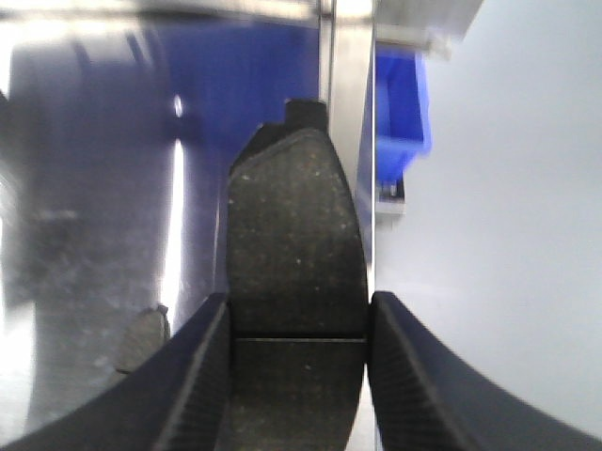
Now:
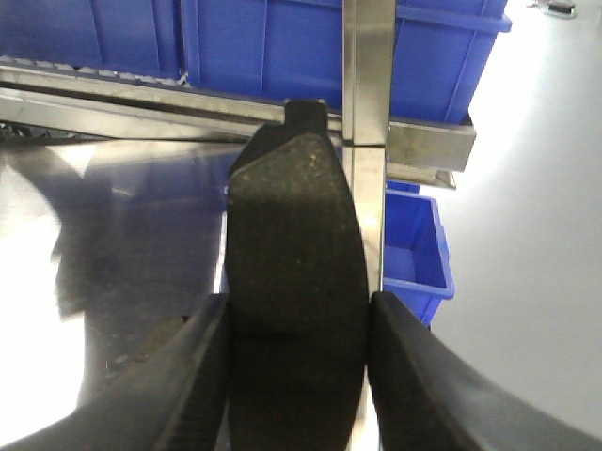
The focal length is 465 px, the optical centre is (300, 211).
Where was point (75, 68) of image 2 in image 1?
out of view
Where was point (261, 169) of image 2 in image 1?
moved
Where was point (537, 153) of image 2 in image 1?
out of view
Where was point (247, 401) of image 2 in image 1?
moved
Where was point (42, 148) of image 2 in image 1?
out of view
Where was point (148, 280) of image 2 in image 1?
[110, 252]
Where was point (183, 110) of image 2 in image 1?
out of view
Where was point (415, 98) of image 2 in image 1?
out of view
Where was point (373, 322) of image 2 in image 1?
on the gripper
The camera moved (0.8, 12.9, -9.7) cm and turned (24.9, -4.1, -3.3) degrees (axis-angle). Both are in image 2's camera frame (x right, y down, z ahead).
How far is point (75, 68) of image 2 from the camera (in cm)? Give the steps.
In image 1: out of view, so can't triangulate
Estimated depth ≈ 81.0 cm
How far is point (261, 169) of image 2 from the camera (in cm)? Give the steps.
In image 1: it moved, so can't triangulate
Estimated depth ≈ 14.5 cm
